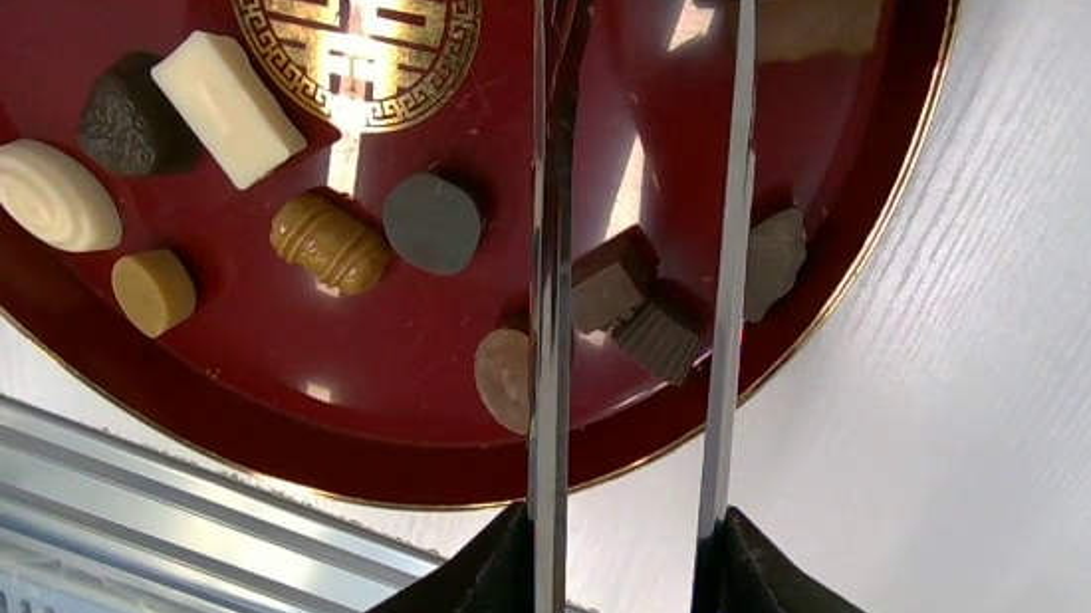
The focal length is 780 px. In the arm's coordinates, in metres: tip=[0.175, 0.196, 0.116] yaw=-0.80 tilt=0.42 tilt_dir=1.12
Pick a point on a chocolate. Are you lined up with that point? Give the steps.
Chocolate: pixel (133, 131)
Going straight down, the gripper lands at: (674, 352)
Offset right in the image ≈ -0.153 m
Offset up in the image ≈ 0.058 m
Image right, in the arm's axes = (cos(yaw), sin(yaw)) = (cos(-0.80), sin(-0.80)) = (0.697, -0.717)
Image up, in the arm's axes = (-sin(yaw), cos(yaw)) = (0.717, 0.697)
Move = offset right · image right + offset up · image up = -0.153 · (0.697, -0.717) + 0.058 · (0.717, 0.697) = (-0.065, 0.150) m
Goal = tip + move = (0.175, 0.196) + (-0.065, 0.150) = (0.110, 0.346) m
Distance to move = √((-0.065)² + 0.150²) = 0.163 m
Lined up (within 0.02 m)? 0.163 ≥ 0.02, so no
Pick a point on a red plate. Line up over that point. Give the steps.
Red plate: pixel (346, 395)
Going straight down, the gripper lands at: (674, 352)
Offset right in the image ≈ -0.114 m
Offset up in the image ≈ -0.030 m
Image right, in the arm's axes = (cos(yaw), sin(yaw)) = (cos(-0.80), sin(-0.80)) = (0.697, -0.717)
Image up, in the arm's axes = (-sin(yaw), cos(yaw)) = (0.717, 0.697)
Move = offset right · image right + offset up · image up = -0.114 · (0.697, -0.717) + (-0.030) · (0.717, 0.697) = (-0.101, 0.061) m
Goal = tip + move = (0.175, 0.196) + (-0.101, 0.061) = (0.074, 0.257) m
Distance to move = √((-0.101)² + 0.061²) = 0.118 m
Lined up before the move (within 0.02 m)? 0.118 ≥ 0.02, so no
